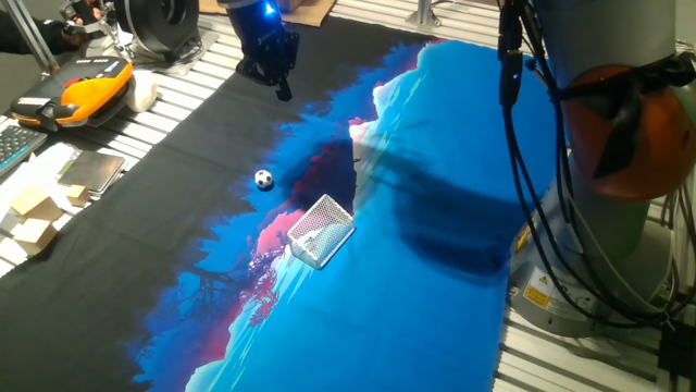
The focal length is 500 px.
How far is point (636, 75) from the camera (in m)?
0.45
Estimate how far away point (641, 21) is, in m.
0.44
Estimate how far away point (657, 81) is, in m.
0.45
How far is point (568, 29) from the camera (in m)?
0.47
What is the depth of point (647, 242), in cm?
63.6
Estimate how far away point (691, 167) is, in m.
0.47
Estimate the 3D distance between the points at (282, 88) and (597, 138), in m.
0.49
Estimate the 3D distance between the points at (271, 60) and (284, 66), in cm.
3.4
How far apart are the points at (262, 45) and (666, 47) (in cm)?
52.4
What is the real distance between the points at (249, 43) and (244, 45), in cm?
1.2
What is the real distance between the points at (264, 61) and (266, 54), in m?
0.01
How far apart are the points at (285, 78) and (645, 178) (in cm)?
53.8
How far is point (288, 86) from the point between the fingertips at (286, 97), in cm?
2.4
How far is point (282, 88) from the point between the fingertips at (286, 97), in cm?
2.8
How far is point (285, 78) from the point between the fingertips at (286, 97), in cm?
3.7
